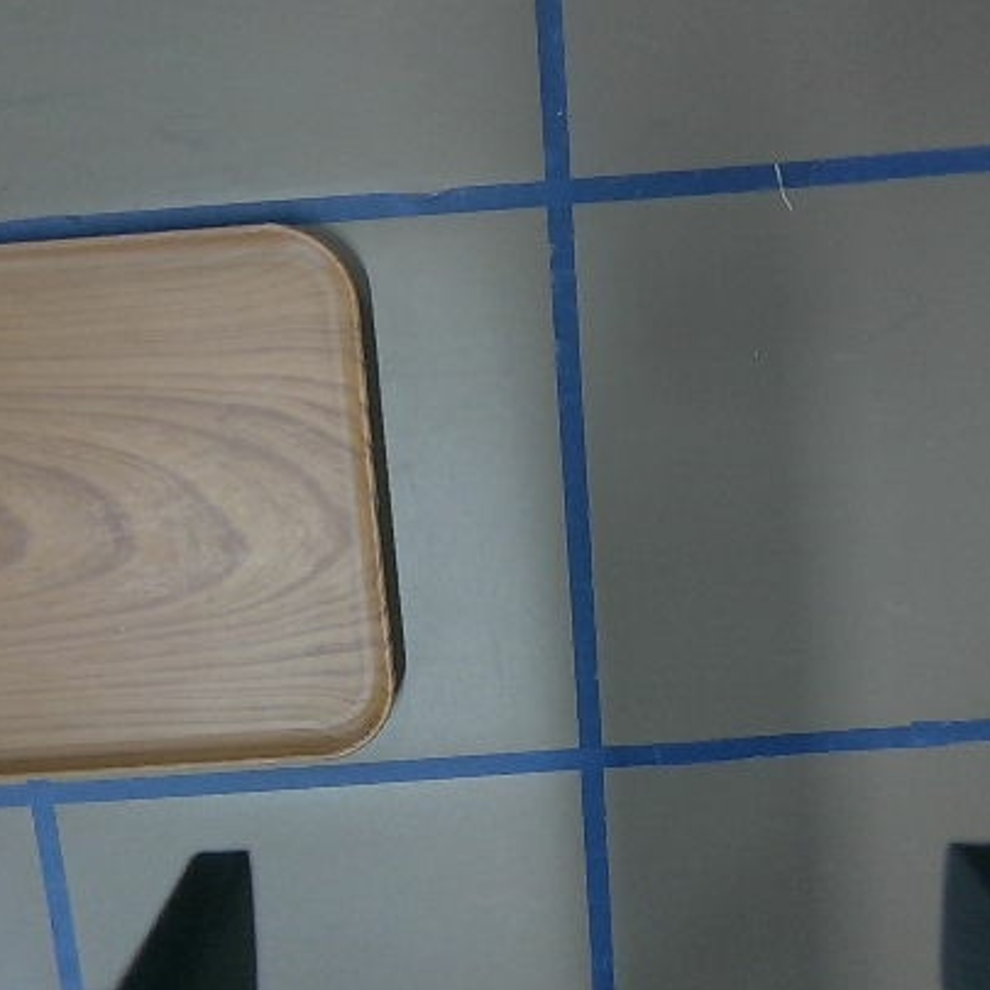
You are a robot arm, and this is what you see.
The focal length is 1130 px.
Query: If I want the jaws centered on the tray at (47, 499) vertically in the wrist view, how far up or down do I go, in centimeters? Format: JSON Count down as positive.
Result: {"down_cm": -1.2}
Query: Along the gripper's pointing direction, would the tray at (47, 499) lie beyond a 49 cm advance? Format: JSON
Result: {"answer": false}
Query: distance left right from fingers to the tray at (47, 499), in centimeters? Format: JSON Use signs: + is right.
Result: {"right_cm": -20.2}
